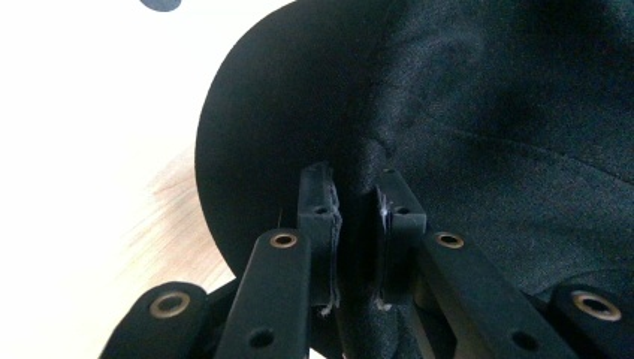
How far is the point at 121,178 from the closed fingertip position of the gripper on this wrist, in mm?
296

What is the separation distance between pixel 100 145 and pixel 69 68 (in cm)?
8.3

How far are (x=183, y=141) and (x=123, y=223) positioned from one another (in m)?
0.102

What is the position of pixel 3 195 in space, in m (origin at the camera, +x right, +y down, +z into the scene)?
(-0.281, 0.014, 0.289)

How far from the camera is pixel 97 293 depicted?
0.302 m

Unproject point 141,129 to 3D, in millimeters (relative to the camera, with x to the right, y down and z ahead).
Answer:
(-184, -53, 337)

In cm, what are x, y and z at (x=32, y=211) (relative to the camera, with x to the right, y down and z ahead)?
(-26.0, 2.9, 29.4)

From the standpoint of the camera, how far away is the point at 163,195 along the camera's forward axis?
13.22 inches

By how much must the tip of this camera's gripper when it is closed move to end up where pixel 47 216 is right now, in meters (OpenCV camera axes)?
(-0.259, 0.032, 0.186)

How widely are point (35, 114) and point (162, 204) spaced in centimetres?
14.1

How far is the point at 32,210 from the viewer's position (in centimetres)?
29.4

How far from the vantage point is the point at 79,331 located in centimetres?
29.3

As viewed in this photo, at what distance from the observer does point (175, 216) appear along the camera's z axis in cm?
33.7

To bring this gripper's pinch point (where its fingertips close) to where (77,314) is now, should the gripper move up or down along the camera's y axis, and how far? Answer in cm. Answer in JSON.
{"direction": "down", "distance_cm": 12.2}

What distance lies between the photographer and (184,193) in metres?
0.343

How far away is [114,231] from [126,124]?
0.355 ft

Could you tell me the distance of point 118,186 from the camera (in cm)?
32.2

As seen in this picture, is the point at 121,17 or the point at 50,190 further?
the point at 121,17

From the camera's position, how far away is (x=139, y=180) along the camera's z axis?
1.082 ft

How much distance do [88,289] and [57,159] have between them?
12.7 centimetres

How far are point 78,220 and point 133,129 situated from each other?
0.102 metres

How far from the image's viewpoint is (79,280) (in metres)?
0.299

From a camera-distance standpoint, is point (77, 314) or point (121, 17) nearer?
point (77, 314)
